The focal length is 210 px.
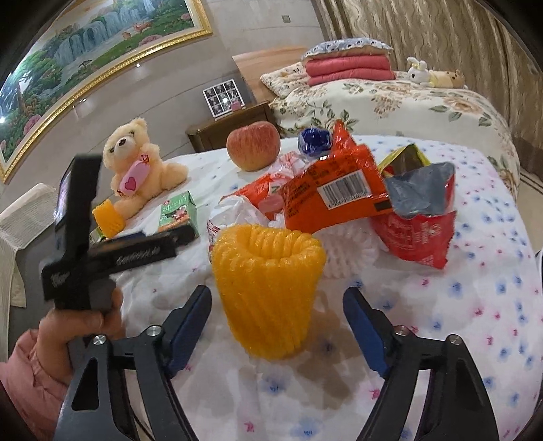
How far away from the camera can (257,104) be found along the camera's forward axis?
3.837 feet

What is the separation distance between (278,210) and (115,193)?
431 mm

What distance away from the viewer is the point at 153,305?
7.18 inches

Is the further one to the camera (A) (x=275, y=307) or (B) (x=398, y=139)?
(B) (x=398, y=139)

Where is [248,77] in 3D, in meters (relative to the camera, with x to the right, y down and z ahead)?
(-0.200, -1.143, 1.218)

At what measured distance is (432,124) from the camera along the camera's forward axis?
1.786 ft

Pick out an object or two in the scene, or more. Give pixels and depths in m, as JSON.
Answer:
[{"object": "upright orange foam sleeve", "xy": [268, 287], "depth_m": 0.092}]

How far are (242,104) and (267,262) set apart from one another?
4.856 ft

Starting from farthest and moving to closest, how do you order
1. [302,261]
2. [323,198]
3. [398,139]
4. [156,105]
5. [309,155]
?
[156,105] > [398,139] > [309,155] > [323,198] > [302,261]

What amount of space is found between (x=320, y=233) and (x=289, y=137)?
126.8cm

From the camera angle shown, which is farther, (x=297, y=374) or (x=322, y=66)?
(x=322, y=66)

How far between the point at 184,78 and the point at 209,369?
66.44 inches

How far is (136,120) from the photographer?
36.4 centimetres

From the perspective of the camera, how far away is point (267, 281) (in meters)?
0.091

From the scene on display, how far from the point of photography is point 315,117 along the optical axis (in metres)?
1.028

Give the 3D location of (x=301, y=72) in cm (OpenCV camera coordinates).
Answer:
(20.6, -126.8, 128.9)

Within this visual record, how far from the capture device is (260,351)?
0.368 feet

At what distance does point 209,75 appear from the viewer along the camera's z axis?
3.891 ft
